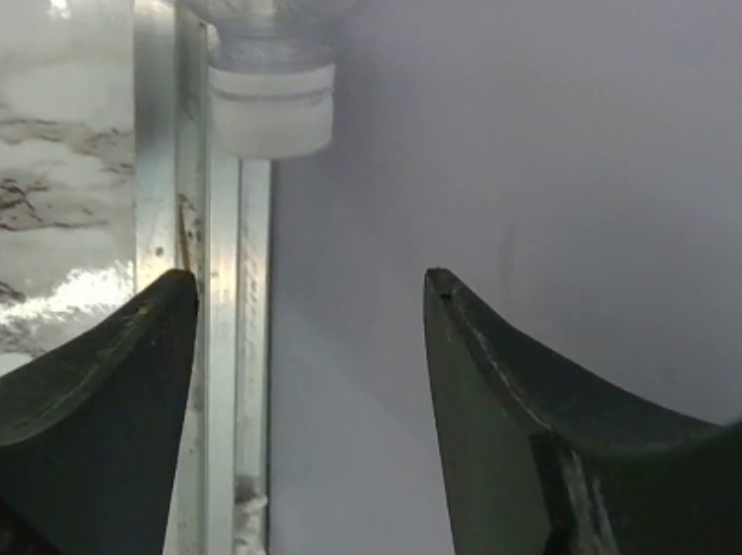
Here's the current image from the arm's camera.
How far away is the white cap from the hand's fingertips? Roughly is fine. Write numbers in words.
Five centimetres.
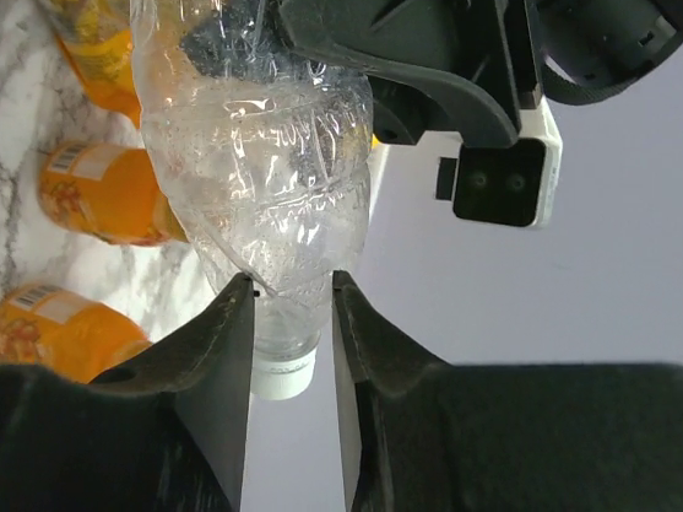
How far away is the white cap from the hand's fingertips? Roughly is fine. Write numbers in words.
Four centimetres.
